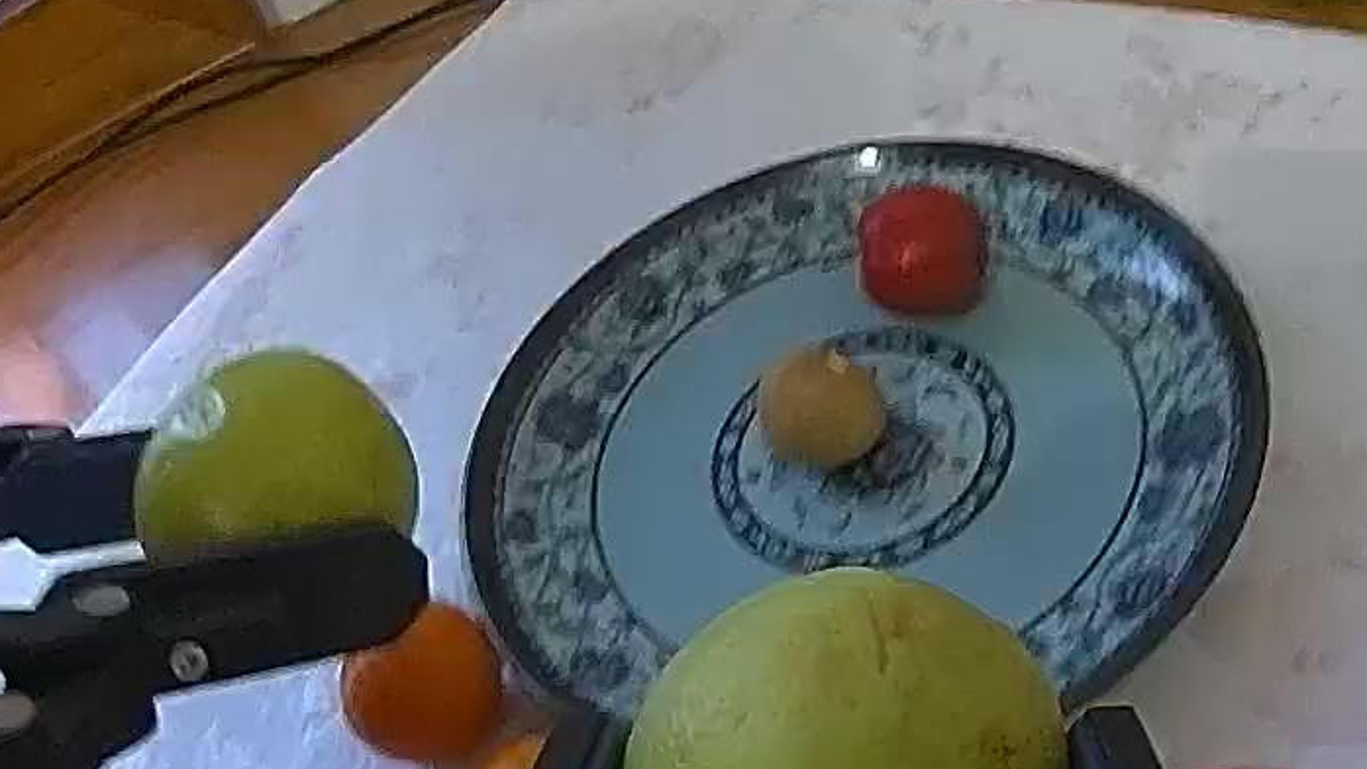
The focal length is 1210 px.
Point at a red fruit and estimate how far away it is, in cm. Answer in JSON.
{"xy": [922, 240], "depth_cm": 26.7}
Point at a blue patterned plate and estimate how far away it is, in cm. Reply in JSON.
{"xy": [1063, 469], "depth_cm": 24.8}
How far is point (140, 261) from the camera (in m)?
0.426
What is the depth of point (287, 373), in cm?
16.5
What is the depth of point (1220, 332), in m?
0.247
